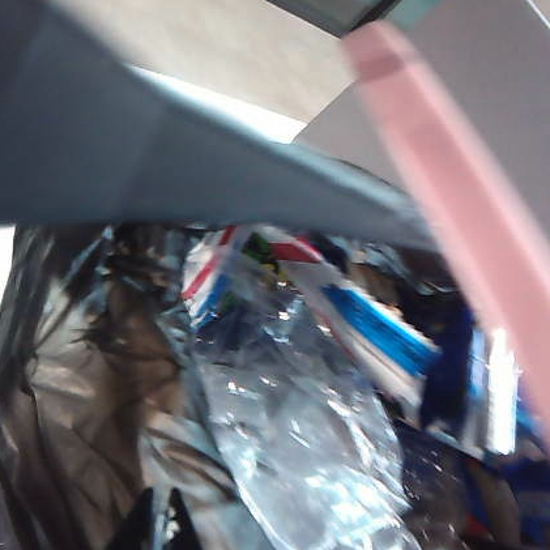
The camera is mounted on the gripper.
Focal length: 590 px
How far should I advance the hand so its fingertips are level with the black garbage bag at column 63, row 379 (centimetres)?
The black garbage bag at column 63, row 379: 4.8 cm.
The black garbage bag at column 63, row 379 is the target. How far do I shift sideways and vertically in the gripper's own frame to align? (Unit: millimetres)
Move the gripper 29 mm left and 21 mm down.
